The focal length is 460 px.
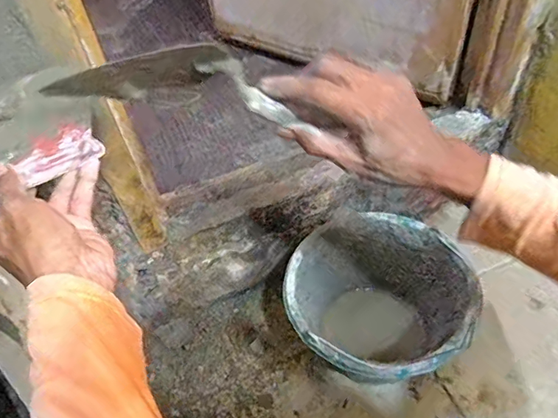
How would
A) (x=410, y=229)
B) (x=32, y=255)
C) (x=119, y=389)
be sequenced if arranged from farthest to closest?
(x=410, y=229)
(x=32, y=255)
(x=119, y=389)

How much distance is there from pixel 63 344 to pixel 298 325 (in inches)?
14.95

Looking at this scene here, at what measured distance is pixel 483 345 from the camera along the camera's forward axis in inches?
30.35

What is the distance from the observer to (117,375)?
11.80 inches

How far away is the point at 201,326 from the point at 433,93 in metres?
0.633

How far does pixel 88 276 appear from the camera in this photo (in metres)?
0.343

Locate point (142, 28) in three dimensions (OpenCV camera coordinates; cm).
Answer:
(-37.6, -49.7, 129.8)

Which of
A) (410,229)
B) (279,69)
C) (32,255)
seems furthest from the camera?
(279,69)

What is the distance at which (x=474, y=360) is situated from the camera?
0.756 metres

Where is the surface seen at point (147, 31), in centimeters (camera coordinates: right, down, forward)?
(-36.3, -49.2, 130.4)

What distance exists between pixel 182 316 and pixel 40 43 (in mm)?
523

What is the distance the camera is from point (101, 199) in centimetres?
63.0

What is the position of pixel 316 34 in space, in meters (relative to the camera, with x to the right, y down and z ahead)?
(0.081, -0.375, 1.003)

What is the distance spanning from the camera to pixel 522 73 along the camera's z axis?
0.797 m

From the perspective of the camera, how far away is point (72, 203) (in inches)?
16.16

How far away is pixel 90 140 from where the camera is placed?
43.4 cm

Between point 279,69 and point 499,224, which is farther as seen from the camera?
point 279,69

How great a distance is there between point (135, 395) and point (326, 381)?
51.5 cm

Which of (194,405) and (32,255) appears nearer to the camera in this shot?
(32,255)

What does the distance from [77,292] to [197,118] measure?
71.3 centimetres

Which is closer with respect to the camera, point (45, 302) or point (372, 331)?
point (45, 302)

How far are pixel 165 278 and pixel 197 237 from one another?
0.095 metres

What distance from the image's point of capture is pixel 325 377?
760 millimetres
